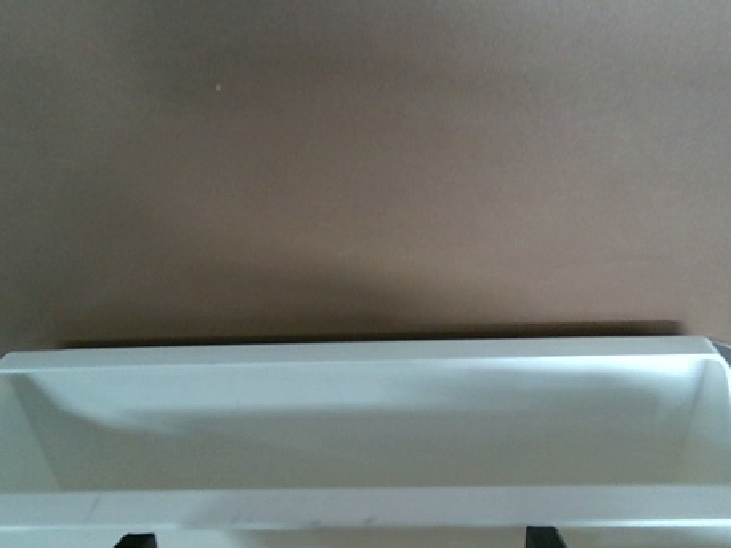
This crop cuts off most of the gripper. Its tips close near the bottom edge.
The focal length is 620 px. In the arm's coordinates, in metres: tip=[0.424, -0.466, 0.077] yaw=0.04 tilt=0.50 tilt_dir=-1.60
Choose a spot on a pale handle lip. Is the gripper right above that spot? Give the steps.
Pale handle lip: pixel (348, 507)
Spot straight below the gripper: (345, 542)
Offset right in the picture ≈ 0.002 m
Offset up in the picture ≈ 0.013 m
Picture right, in the arm's axes = (cos(yaw), sin(yaw)) = (cos(0.04), sin(0.04)) = (0.999, 0.040)
Picture up, in the arm's axes = (-sin(yaw), cos(yaw)) = (-0.040, 0.999)
Move = offset right × picture right + offset up × picture up = 0.002 × (0.999, 0.040) + 0.013 × (-0.040, 0.999) = (0.001, 0.013) m
Target = tip + move = (0.424, -0.466) + (0.001, 0.013) = (0.425, -0.453) m
Distance to move = √(0.001² + 0.013²) = 0.013 m
Lined up (within 0.02 m)? 0.013 < 0.02, so yes
